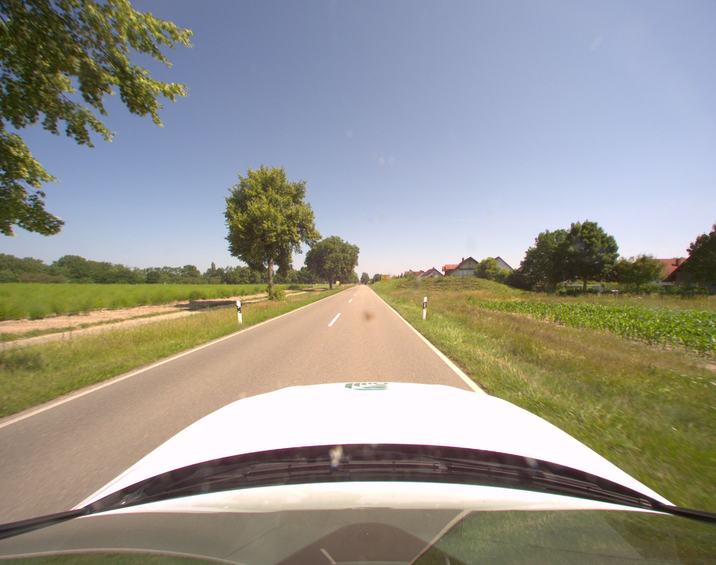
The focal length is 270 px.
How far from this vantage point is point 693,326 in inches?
350

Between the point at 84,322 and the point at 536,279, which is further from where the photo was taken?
the point at 536,279

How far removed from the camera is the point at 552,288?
183ft

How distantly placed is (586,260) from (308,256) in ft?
155

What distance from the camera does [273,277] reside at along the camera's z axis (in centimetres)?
2184

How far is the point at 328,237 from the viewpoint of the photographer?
195 feet

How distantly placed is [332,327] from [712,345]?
10212 millimetres

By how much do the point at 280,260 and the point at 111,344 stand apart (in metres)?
16.7

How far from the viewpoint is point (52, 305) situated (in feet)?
48.9

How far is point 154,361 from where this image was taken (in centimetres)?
549

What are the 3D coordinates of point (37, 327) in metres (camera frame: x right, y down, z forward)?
(-13.75, 1.96, 11.32)

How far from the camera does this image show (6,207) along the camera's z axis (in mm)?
4523

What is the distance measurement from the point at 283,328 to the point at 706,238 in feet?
174

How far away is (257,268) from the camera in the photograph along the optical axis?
75.1ft

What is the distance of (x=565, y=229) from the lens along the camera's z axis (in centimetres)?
4389

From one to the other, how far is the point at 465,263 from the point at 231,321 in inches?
2757

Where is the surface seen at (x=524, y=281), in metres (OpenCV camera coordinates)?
(30.95, 0.19, 51.47)

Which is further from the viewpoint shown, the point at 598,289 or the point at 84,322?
the point at 598,289

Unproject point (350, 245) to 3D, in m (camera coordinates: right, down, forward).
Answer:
(-2.75, -7.36, 57.00)

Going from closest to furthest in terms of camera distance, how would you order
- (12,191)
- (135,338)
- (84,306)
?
(12,191) < (135,338) < (84,306)

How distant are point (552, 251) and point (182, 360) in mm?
52738

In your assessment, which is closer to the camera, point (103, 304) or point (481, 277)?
point (103, 304)

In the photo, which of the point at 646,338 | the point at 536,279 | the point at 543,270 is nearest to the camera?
the point at 646,338
